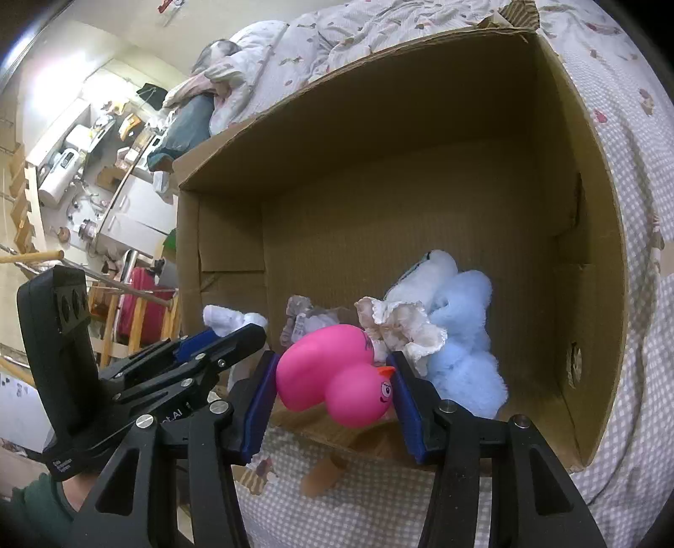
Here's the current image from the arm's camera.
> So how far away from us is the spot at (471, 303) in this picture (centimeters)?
It's 10.9 centimeters away.
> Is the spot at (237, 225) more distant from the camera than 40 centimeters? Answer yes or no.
no
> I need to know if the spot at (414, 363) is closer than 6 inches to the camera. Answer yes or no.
yes
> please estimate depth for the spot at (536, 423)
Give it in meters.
I'd estimate 0.115 meters.
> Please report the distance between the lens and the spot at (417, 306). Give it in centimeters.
It's about 11.1 centimeters away.
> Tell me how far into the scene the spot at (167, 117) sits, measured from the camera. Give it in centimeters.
Roughly 54.0 centimeters.
